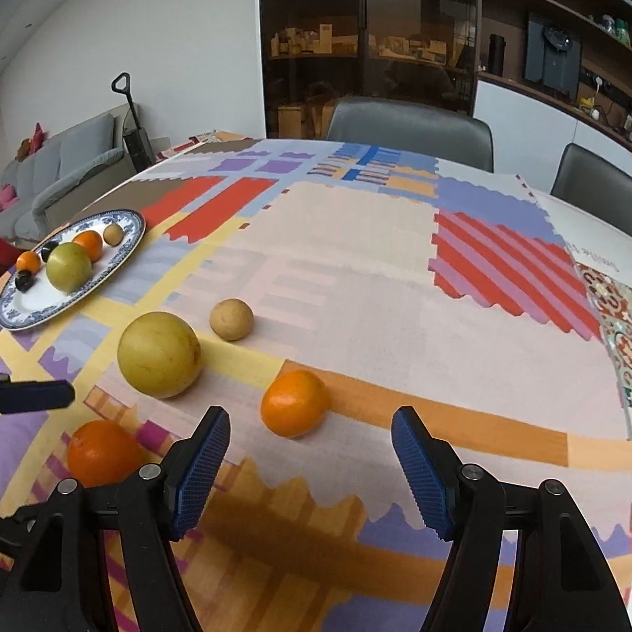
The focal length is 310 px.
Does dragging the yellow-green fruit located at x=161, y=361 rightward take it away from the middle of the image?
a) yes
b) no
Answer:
b
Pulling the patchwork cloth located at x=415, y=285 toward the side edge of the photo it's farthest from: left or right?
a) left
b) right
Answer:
a
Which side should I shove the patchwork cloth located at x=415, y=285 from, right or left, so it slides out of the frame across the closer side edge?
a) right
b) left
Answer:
b
